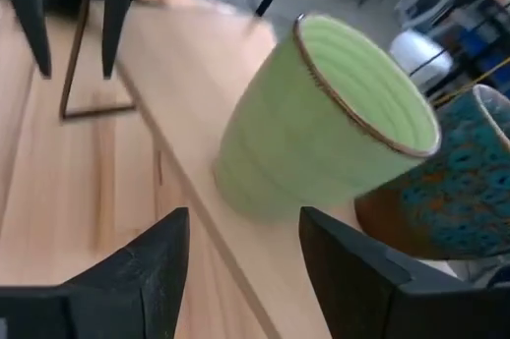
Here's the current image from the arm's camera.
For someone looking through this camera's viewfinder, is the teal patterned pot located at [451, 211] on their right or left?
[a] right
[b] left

a

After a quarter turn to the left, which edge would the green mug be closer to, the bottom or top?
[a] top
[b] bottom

a

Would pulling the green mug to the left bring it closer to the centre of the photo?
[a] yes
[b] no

a

